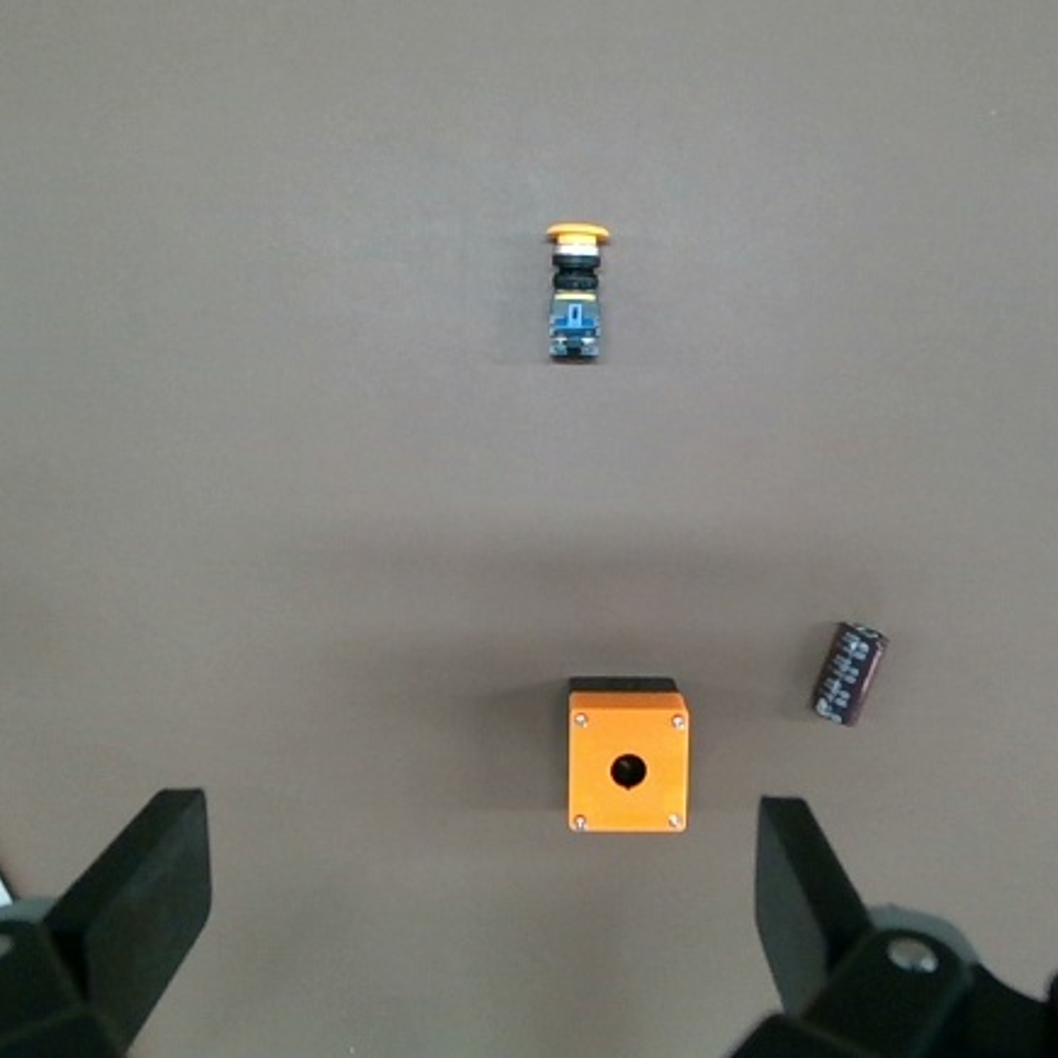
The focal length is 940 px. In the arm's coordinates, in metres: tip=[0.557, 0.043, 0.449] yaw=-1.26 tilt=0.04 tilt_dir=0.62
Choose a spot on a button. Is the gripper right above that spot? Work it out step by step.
Button: pixel (575, 297)
Going straight down, the gripper lands at: (538, 512)
Offset right in the picture ~ 0.024 m
Offset up in the picture ~ 0.134 m
Picture right, in the arm's axes = (cos(yaw), sin(yaw)) = (cos(-1.26), sin(-1.26)) = (0.306, -0.952)
Picture up, in the arm's axes = (-sin(yaw), cos(yaw)) = (0.952, 0.306)
Move = offset right * picture right + offset up * picture up = 0.024 * (0.306, -0.952) + 0.134 * (0.952, 0.306) = (0.135, 0.018) m
Goal = tip + move = (0.557, 0.043) + (0.135, 0.018) = (0.692, 0.061) m
Distance to move = sqrt(0.135**2 + 0.018**2) = 0.136 m
Lined up (within 0.02 m)? 0.136 >= 0.02, so no
